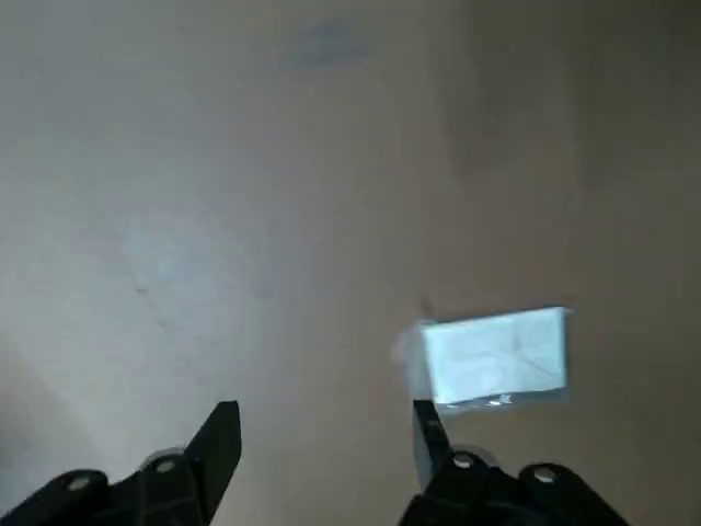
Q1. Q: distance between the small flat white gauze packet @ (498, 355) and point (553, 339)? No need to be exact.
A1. Roughly 4 cm.

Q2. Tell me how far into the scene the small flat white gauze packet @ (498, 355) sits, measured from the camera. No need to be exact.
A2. Roughly 29 cm.

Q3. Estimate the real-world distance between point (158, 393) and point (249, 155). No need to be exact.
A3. Roughly 21 cm.

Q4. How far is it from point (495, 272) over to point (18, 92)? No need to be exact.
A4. Roughly 30 cm.

